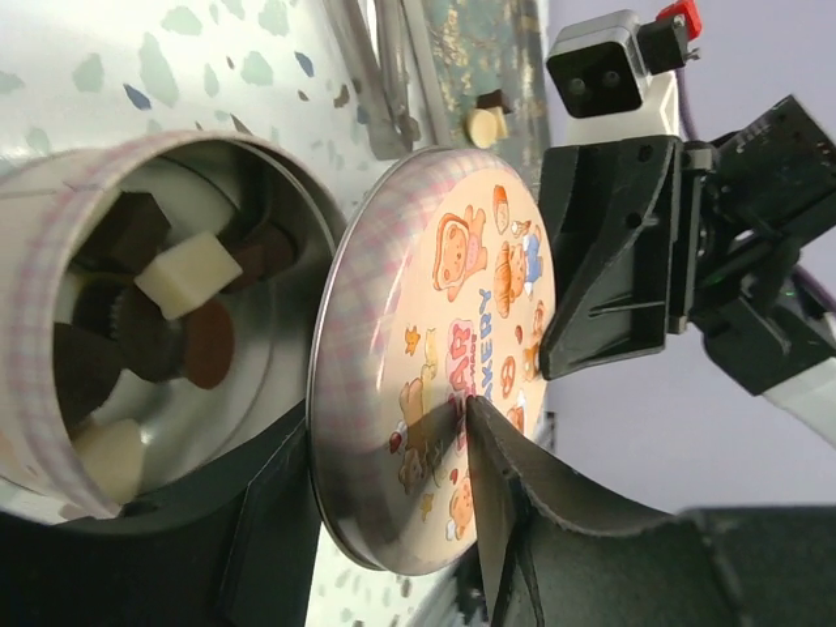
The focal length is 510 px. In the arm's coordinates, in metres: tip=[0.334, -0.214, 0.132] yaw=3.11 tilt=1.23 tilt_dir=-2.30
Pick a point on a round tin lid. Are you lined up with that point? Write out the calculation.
Round tin lid: at (436, 310)
Going straight down, the gripper lands at: (398, 401)
Error right in the image ≈ -0.011 m, ignoring height (the point only appears right of the landing spot because of the viewpoint)
Error up in the image ≈ 0.027 m
Image right, in the arm's axes = (cos(yaw), sin(yaw)) = (cos(3.11), sin(3.11)) = (-1.000, 0.032)
Image up, in the arm's axes = (-sin(yaw), cos(yaw)) = (-0.032, -1.000)
Move = error right × image right + error up × image up = -0.011 × (-1.000, 0.032) + 0.027 × (-0.032, -1.000) = (0.010, -0.027) m
Goal = tip + move = (0.334, -0.214) + (0.010, -0.027) = (0.344, -0.241) m
Length of the move = √(0.010² + (-0.027)²) = 0.029 m
Lined up (within 0.02 m)? 0.029 ≥ 0.02, so no
